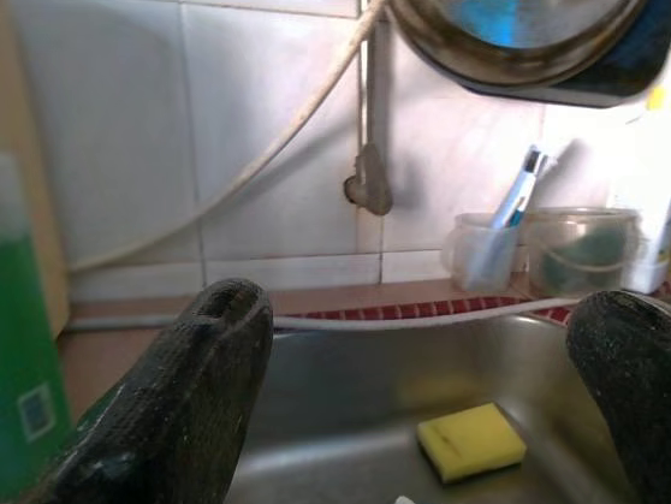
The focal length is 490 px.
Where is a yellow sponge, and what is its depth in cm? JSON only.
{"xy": [470, 442], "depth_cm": 50.3}
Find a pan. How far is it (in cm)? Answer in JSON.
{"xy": [530, 31], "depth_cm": 44.1}
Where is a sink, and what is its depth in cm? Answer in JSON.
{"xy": [336, 416], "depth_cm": 49.4}
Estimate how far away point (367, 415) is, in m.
0.51
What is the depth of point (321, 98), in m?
0.41
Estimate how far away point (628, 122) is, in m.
0.56
